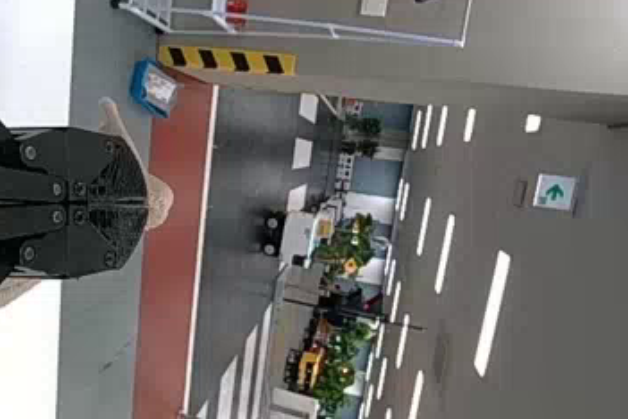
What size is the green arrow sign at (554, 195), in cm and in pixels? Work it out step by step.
True size: about 22.0 cm
Opposite edges: (553, 209), (557, 177)
Size in the image = sqrt((557 - 553)^2 + (209 - 177)^2) = 32 px
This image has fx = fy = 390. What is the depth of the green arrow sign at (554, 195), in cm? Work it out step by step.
Distance from the camera = focal length * true size / size in the image = 390 * 22.0 / 32 = 268.1 cm
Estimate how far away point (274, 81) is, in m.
2.45
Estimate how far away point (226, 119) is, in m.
3.42
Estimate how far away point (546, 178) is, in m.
2.64
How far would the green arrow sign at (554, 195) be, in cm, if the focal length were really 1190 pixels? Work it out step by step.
Distance from the camera = focal length * true size / size in the image = 1190 * 22.0 / 32 = 818.1 cm
